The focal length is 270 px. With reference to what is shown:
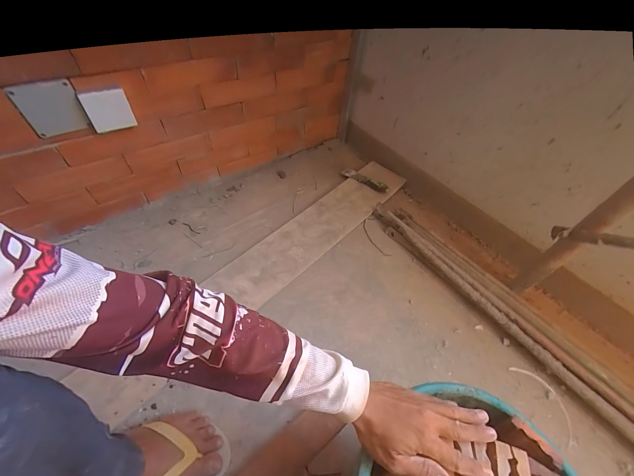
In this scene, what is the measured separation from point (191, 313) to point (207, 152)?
66.8 centimetres

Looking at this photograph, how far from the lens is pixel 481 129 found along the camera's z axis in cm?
72.6

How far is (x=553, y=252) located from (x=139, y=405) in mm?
922

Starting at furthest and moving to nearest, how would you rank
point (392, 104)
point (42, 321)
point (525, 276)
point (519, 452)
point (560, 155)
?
1. point (392, 104)
2. point (525, 276)
3. point (560, 155)
4. point (519, 452)
5. point (42, 321)

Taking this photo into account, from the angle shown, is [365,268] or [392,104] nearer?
[365,268]

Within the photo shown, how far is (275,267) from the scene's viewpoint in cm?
74.4

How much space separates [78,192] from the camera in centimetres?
70.3

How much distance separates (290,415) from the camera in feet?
1.728

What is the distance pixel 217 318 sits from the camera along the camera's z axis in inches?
12.06

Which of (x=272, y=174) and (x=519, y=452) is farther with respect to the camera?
(x=272, y=174)

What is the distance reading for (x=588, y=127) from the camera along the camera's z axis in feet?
1.871

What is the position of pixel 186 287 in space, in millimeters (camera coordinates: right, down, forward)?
(-144, 55, 302)

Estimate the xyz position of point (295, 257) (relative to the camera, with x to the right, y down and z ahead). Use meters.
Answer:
(-0.061, 0.056, 0.771)

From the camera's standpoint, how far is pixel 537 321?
0.654m

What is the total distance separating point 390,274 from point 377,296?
0.276 feet

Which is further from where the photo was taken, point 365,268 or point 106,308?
point 365,268

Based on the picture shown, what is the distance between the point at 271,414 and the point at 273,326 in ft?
0.983

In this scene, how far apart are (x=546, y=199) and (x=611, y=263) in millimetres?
194

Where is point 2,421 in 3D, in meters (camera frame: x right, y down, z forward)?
(-0.206, 0.120, 0.180)

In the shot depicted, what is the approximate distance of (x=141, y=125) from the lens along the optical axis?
0.688m

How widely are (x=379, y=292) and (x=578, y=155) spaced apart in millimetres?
532

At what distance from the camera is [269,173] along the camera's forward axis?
0.982m

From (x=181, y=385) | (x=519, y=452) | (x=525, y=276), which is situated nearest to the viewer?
(x=519, y=452)
